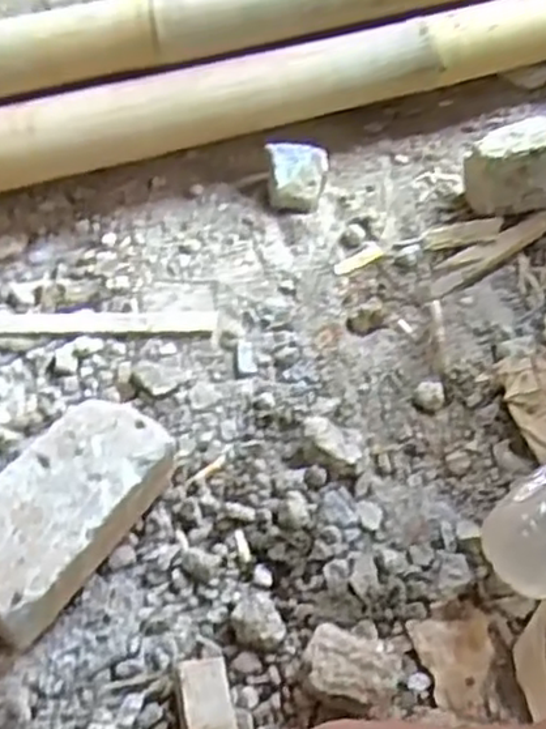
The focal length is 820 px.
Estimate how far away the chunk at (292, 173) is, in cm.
98.2
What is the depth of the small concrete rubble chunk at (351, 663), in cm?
64.7
